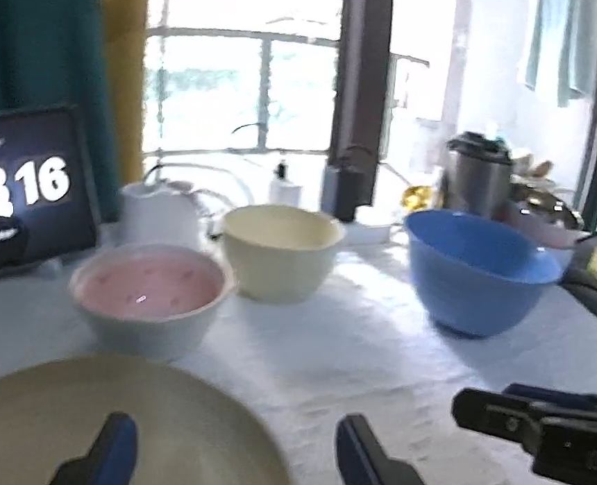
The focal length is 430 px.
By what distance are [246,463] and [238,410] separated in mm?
31

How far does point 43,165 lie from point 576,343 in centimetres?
61.5

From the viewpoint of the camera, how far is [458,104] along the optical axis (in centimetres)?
229.8

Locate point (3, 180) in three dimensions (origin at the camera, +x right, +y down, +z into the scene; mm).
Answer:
(-302, -79, 368)

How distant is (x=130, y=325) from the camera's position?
0.248m

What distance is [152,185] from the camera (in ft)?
1.540

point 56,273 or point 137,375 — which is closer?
point 137,375

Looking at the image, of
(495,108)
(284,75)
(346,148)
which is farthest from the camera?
(495,108)

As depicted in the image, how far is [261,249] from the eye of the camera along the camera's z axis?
0.357m

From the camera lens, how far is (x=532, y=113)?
2359mm

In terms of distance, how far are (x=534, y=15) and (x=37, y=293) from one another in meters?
2.269

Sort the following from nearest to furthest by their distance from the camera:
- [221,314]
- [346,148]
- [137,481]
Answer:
1. [137,481]
2. [221,314]
3. [346,148]

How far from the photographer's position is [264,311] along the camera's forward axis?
0.381 m

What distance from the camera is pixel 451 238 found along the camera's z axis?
451 mm

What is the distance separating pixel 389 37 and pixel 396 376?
546mm

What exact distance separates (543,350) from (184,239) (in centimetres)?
40.8

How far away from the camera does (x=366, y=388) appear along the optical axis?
0.989 ft

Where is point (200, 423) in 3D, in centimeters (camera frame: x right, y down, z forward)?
(-5.5, 10.3, 22.4)

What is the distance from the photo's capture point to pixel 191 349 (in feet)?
0.983

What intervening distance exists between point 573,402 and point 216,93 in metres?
2.064

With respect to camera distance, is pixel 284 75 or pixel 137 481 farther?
pixel 284 75

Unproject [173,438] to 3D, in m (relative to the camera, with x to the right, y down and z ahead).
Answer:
(-0.070, 0.111, 0.218)

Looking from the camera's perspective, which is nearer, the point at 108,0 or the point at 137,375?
the point at 137,375
